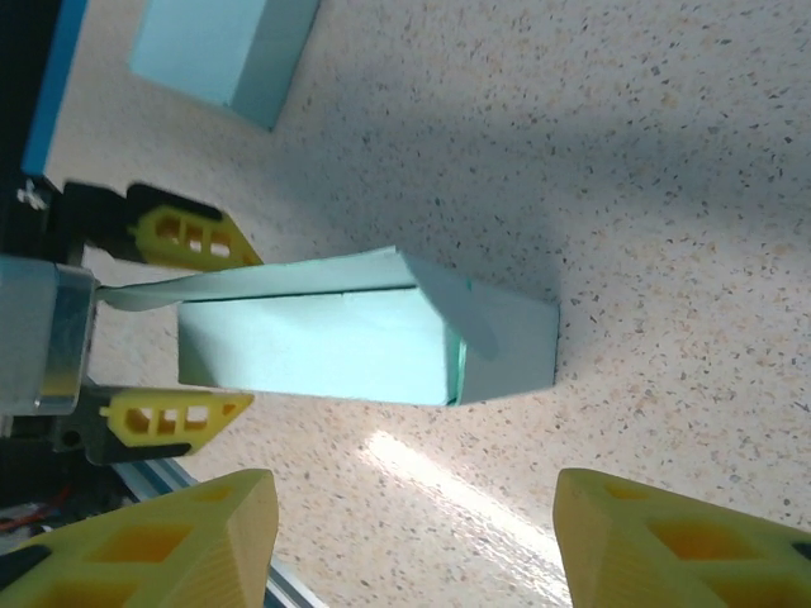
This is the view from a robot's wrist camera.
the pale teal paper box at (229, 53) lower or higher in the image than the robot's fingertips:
higher
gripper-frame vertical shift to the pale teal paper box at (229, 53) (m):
up: 0.080
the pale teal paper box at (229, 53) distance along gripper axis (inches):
12.1
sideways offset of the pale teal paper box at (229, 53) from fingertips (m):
left: 0.123
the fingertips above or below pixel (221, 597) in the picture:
above
